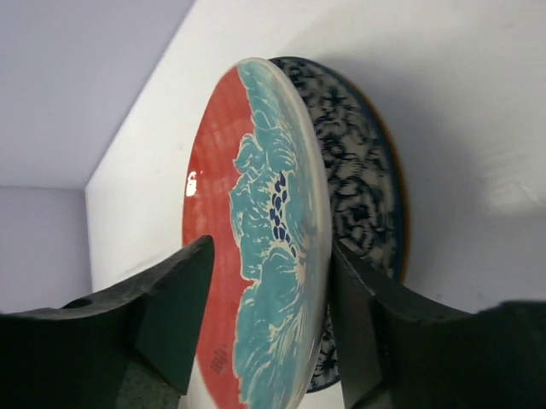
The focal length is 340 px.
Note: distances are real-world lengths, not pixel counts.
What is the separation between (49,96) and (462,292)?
58.8cm

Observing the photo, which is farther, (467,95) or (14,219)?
(14,219)

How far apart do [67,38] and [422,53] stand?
421 mm

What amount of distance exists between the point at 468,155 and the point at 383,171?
4.4cm

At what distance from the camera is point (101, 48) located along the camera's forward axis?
42.8 centimetres

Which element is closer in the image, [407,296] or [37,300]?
[407,296]

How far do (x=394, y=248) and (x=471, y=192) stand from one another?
0.048 meters

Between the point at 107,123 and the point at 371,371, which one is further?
the point at 107,123

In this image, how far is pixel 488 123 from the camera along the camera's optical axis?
0.499ft

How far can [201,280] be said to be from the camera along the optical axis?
132 millimetres

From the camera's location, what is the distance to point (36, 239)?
2.665ft

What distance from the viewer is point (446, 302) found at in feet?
0.545

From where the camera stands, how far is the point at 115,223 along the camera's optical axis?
2.120ft

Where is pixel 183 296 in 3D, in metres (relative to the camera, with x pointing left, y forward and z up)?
(0.031, 0.108, -0.031)

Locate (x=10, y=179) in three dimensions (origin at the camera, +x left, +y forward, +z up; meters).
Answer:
(0.610, 0.748, 0.051)

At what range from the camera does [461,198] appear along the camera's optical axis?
0.161m

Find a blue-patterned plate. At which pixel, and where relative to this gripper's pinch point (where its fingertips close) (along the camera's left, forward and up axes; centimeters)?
(367, 170), offset (-4.6, 0.7, 3.4)

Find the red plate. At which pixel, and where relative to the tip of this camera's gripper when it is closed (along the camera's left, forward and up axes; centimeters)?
[209,187], offset (4.6, 9.8, 3.0)

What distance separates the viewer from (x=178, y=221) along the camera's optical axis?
1.369 feet
